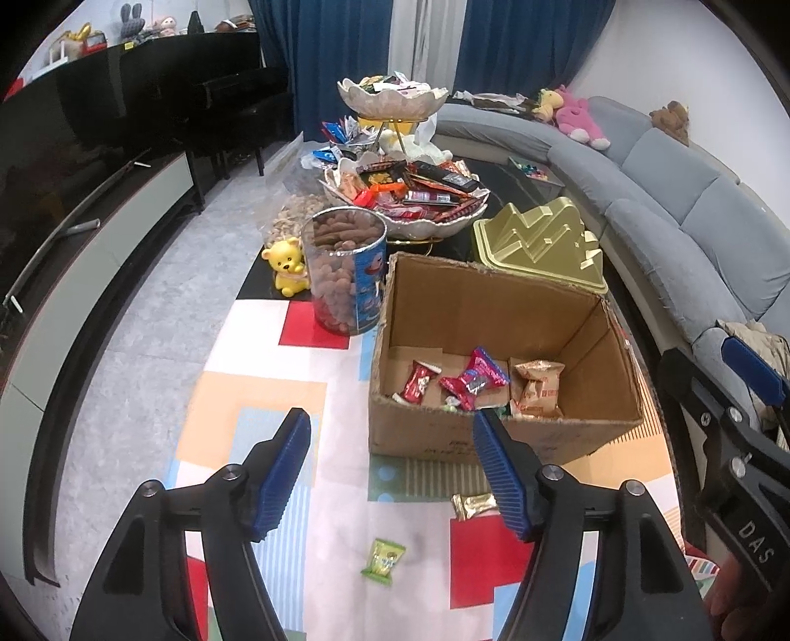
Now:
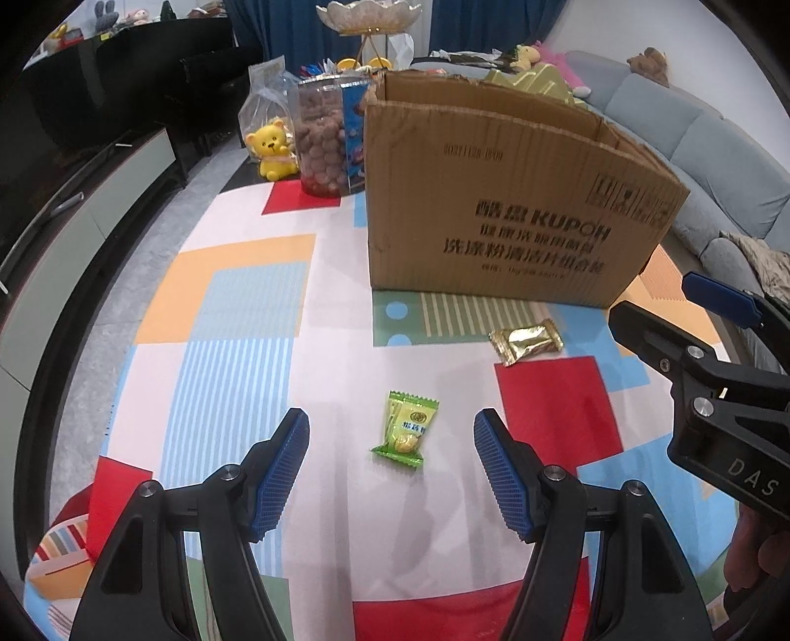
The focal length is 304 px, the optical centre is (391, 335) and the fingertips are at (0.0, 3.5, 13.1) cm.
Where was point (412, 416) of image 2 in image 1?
[387, 554]
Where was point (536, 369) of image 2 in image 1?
[481, 523]
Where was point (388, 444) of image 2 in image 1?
[372, 570]
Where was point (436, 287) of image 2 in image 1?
[418, 456]
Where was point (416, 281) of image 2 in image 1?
[403, 456]
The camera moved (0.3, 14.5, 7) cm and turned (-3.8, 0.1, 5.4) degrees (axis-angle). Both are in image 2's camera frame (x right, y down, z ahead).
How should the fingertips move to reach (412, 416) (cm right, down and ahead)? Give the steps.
In image 1: (387, 554)
Lens distortion: too large to triangulate
Depth by eye ≈ 17.8 cm
Right of the camera ≈ 1.2 cm
Down from the camera ≈ 4.9 cm
From the fingertips = (right, down, depth) - fingertips = (1.2, 4.9, 17.8) - (0.0, 3.5, 13.1) = (1.2, 1.4, 4.7) cm
Between the fingers? no
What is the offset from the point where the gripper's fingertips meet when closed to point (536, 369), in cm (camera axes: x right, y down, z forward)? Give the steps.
In image 1: (481, 523)
Lens distortion: too large to triangulate
Depth by eye ≈ 20.8 cm
Right of the camera ≈ 10.8 cm
Down from the camera ≈ 2.6 cm
From the fingertips = (right, down, depth) - fingertips = (10.8, 2.6, 20.8) - (0.0, 3.5, 13.1) = (10.8, -0.9, 7.7) cm
Between the fingers? no
